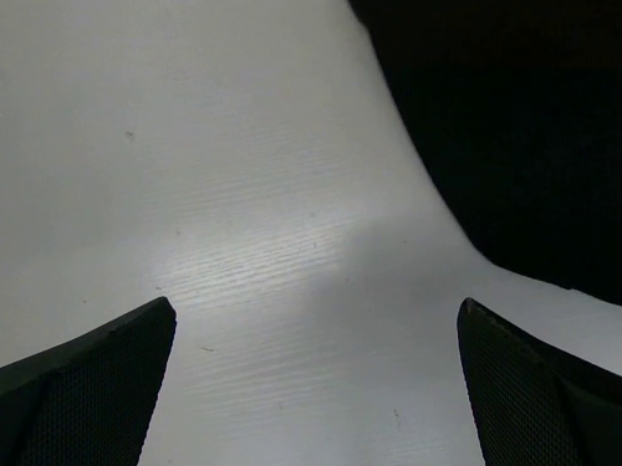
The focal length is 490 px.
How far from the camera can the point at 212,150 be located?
0.366 m

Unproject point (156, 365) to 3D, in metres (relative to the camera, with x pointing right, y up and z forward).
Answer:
(-0.042, -0.037, 0.134)

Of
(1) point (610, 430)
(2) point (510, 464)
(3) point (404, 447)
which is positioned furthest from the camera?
(3) point (404, 447)

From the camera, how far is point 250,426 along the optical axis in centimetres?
35.6

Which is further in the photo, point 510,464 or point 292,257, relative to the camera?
point 292,257

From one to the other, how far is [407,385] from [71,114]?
321mm

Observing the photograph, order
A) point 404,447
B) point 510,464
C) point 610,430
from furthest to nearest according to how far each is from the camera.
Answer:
point 404,447 > point 510,464 > point 610,430

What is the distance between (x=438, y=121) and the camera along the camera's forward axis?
0.347 metres

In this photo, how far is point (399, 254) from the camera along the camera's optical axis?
1.149 ft

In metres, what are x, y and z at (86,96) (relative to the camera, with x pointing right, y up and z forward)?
(-0.169, 0.103, 0.377)

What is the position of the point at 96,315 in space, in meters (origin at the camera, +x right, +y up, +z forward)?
(-0.161, -0.062, 0.370)

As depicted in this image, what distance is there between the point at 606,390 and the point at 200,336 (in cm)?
31.8

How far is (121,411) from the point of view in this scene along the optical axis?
11.2cm

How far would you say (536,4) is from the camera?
1.133 feet

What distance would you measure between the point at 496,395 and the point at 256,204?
0.898 feet

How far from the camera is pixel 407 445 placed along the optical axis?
1.130 feet

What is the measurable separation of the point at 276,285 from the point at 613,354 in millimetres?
247

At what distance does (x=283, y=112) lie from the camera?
363mm

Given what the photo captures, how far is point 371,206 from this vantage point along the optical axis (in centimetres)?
35.4

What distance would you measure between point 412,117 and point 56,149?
0.267 metres

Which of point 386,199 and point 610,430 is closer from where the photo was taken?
point 610,430

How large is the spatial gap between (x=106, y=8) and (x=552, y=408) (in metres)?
0.408
